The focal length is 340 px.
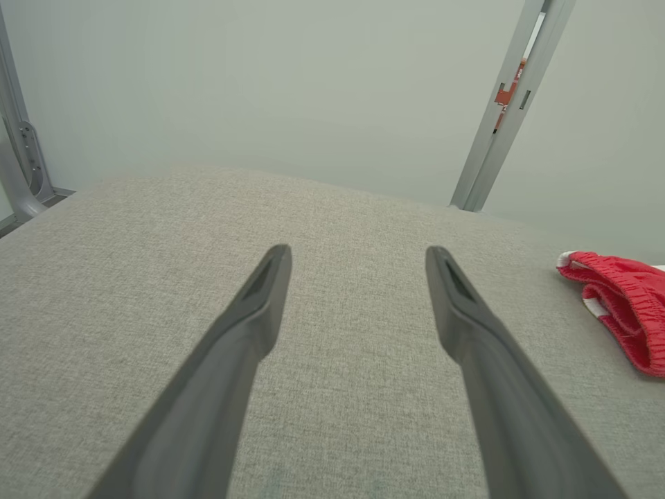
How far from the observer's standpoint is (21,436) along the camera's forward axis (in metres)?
0.16

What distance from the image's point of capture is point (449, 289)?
86mm

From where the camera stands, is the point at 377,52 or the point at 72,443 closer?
the point at 72,443

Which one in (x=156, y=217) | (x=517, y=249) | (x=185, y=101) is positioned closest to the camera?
(x=156, y=217)

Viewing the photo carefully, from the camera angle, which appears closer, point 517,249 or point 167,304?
point 167,304

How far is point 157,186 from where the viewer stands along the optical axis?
37.9cm

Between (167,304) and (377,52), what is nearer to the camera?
(167,304)

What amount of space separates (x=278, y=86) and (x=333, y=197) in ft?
1.25

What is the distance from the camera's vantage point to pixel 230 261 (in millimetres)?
280

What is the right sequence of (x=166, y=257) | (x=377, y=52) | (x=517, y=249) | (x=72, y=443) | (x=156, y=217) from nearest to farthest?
(x=72, y=443)
(x=166, y=257)
(x=156, y=217)
(x=517, y=249)
(x=377, y=52)

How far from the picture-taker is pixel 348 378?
0.21 meters

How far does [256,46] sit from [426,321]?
612 mm

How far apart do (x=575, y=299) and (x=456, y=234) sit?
0.421 feet

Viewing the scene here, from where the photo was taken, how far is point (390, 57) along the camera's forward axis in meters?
0.60

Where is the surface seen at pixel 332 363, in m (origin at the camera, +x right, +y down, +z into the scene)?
(0.000, 0.072, 0.216)

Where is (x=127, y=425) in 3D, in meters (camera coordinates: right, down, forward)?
(-0.103, 0.089, 0.174)

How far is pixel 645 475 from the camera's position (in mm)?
182

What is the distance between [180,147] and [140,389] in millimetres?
691

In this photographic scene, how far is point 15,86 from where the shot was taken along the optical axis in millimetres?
715

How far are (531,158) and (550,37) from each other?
0.22 metres

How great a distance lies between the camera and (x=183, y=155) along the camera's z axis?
2.524 ft

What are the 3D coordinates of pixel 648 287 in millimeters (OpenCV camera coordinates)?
(255, 31, 256)

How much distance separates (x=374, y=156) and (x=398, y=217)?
0.36m
